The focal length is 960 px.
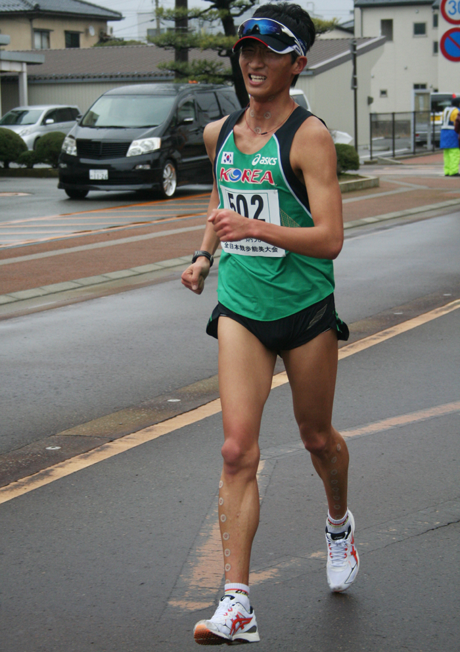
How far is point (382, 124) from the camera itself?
39.9 metres

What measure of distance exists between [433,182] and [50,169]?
32.2ft

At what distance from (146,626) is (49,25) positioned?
57940mm

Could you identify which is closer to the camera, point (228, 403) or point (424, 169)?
point (228, 403)

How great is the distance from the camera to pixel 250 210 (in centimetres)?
305

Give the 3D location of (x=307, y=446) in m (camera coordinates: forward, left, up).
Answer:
(3.25, -0.26, -0.41)

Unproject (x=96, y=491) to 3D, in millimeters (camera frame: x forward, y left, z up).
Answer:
(4211, 588, -729)

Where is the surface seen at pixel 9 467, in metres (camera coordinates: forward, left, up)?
(4.56, 1.05, -0.67)

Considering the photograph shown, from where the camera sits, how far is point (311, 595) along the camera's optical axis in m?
3.25

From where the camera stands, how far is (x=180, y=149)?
18234 millimetres

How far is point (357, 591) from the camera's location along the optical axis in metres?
3.29

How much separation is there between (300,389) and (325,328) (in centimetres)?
21

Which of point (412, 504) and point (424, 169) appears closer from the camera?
point (412, 504)

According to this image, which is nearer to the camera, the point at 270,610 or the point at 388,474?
the point at 270,610

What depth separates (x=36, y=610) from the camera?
3.14 m

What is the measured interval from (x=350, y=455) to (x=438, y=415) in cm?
89

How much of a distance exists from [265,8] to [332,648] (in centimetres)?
202

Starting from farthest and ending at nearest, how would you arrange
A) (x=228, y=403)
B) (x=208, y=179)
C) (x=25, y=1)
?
(x=25, y=1) > (x=208, y=179) > (x=228, y=403)

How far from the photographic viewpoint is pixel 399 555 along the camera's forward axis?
3.55m

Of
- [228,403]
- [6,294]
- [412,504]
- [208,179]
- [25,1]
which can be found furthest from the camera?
[25,1]

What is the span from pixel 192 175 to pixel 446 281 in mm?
9921

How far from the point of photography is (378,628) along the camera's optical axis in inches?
119

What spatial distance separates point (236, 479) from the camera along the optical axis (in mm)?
2885
